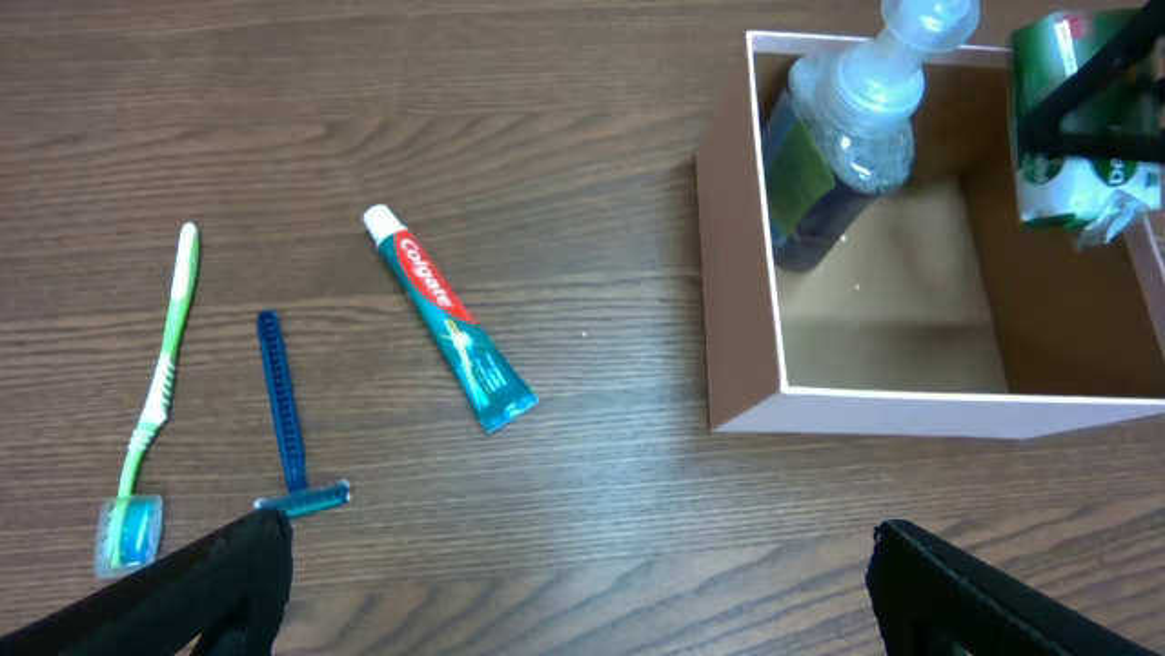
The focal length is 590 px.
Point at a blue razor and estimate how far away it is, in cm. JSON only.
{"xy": [283, 412], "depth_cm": 31.1}
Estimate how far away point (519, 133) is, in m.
0.385
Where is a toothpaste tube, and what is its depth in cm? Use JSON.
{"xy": [446, 316], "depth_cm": 32.3}
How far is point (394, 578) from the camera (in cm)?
29.4
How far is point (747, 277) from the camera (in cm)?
28.2
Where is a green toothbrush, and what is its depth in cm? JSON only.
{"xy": [155, 392], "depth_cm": 31.0}
